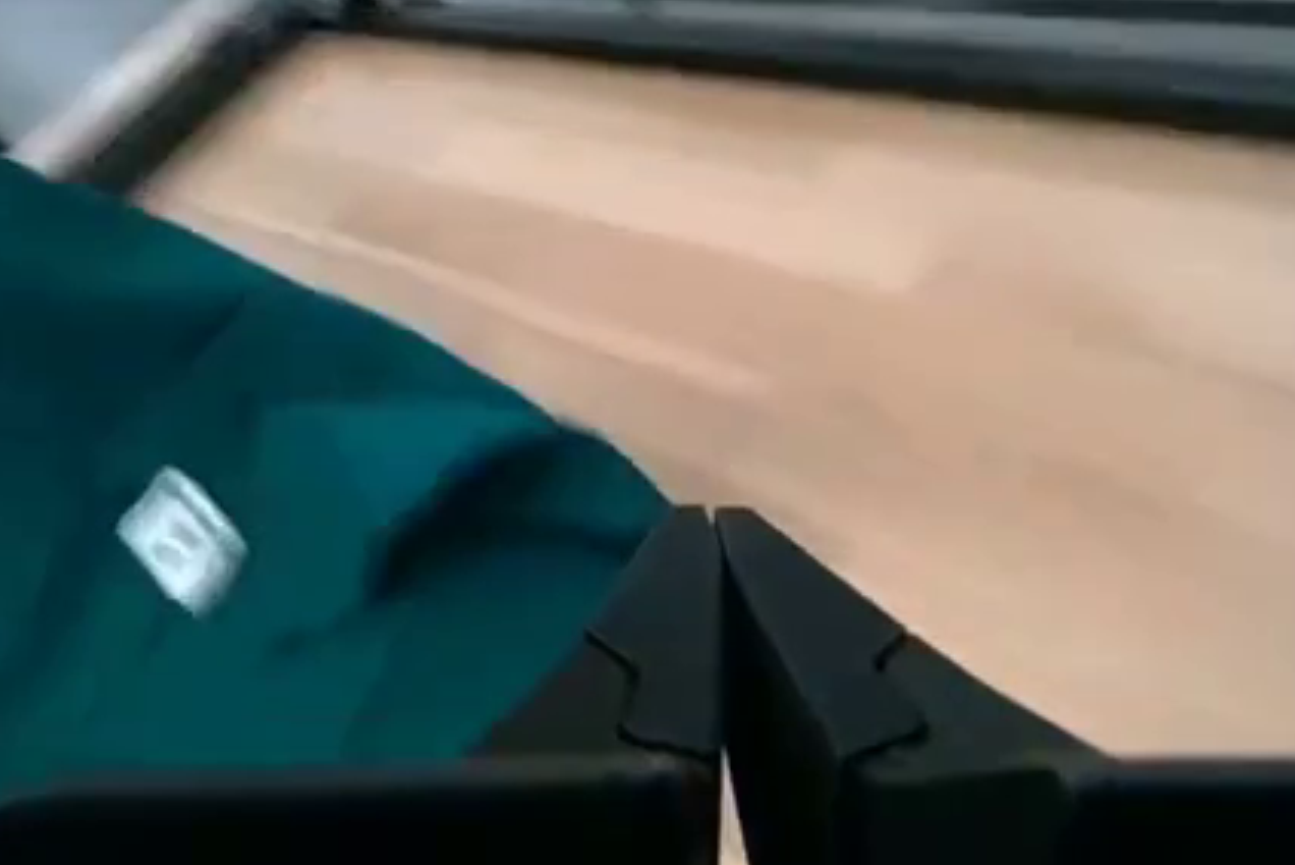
If I push the small white tag near (187, 545) from its right side, will it move toward the centre or away from the centre of the photo?
away from the centre
Panning which way, left or right, would be sensible if you want the cloth near (10, 670) centred in the shot?
left
